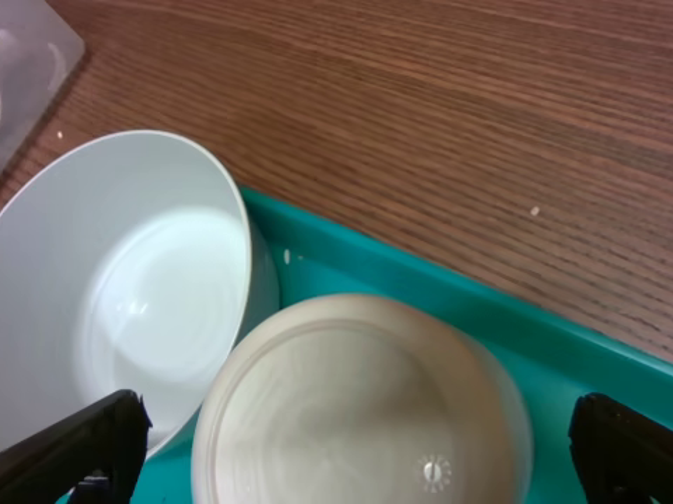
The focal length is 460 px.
Which direction and how far sideways to align the fingertips with the teal tray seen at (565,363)? 6.5 centimeters right
The gripper tips — how far from the small white bowl seen at (119,280)? About 14.9 centimeters
how far forward must the claw go to be level with the teal tray About 4.2 centimeters
